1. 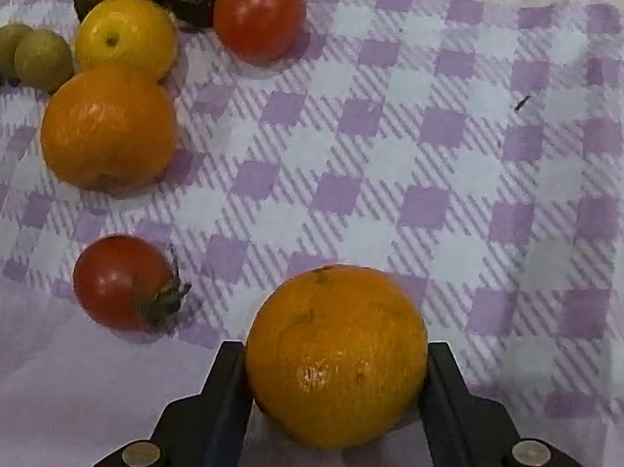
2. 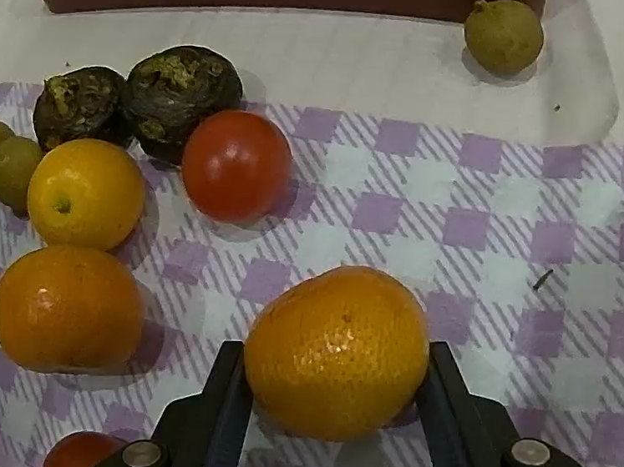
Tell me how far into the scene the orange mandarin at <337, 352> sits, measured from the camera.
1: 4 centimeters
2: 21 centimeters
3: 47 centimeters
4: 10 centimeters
4
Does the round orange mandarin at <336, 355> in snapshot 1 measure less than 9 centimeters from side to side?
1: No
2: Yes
2
